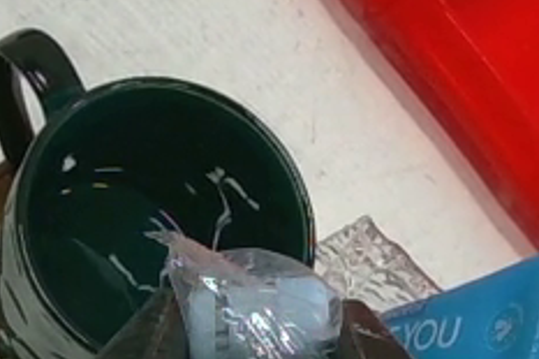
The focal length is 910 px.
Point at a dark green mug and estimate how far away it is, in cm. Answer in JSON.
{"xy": [133, 158], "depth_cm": 30.7}
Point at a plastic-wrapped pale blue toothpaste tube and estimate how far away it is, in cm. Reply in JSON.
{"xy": [493, 339], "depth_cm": 23.5}
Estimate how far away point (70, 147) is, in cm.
27.1
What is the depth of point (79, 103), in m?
0.254
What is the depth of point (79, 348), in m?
0.238
